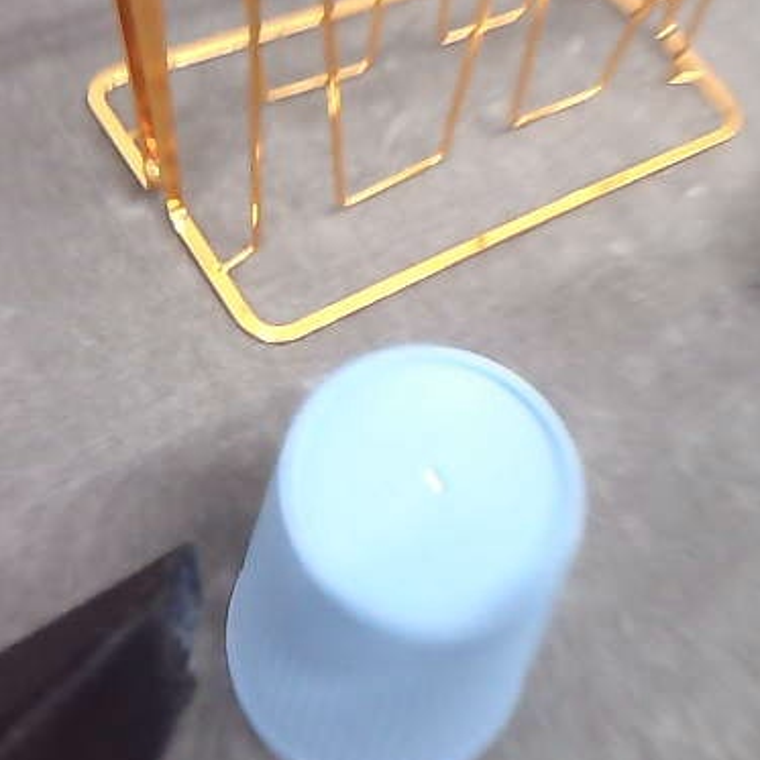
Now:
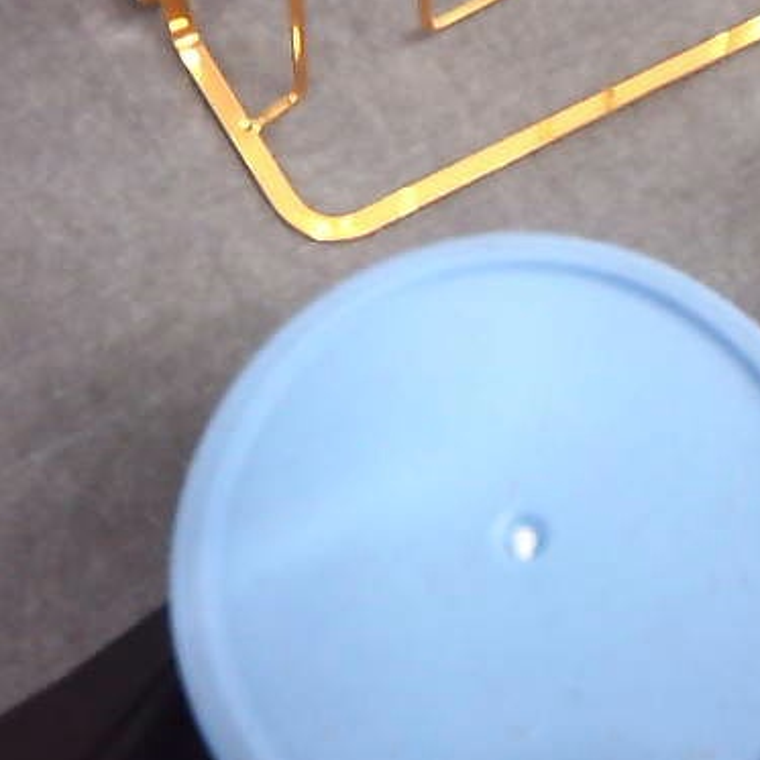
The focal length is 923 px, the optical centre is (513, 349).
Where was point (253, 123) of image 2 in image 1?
[223, 266]
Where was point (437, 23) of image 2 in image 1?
[348, 201]
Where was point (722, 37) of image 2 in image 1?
[543, 209]
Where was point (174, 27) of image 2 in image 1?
[170, 205]
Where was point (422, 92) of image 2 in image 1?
[339, 246]
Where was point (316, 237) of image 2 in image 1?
[265, 340]
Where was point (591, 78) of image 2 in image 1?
[453, 235]
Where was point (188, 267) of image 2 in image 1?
[177, 360]
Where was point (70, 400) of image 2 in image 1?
[96, 447]
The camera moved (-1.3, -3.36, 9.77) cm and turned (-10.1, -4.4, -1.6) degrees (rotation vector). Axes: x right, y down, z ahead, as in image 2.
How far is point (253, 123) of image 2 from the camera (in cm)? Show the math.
Same point in image 1: (223, 266)
Lens distortion: small
With the camera's turn undone = (223, 266) rotated by (10.1, 4.4, 1.6) degrees = (296, 94)
Disparity in x = 296 - 253 = 43 px
Pixels from centre = 296 - 513 = -217 px
Depth = (focal length * move right - pixels from centre * move ahead) / disparity = (923 * (-1.3) - (-217) * 9.77) / 43 = (-1199.9 - (-2120.09)) / 43 = 920.19 / 43 = 21.4 cm
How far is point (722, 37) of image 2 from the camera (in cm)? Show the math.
Same point in image 1: (543, 209)
Lens distortion: small
With the camera's turn undone = (543, 209) rotated by (10.1, 4.4, 1.6) degrees = (624, 37)
Disparity in x = 624 - 722 = -98 px
Pixels from centre = 624 - 513 = 111 px
Depth = (focal length * move right - pixels from centre * move ahead) / disparity = (923 * (-1.3) - 111 * 9.77) / (-98) = (-1199.9 - 1084.47) / (-98) = -2284.37 / (-98) = 23.3 cm
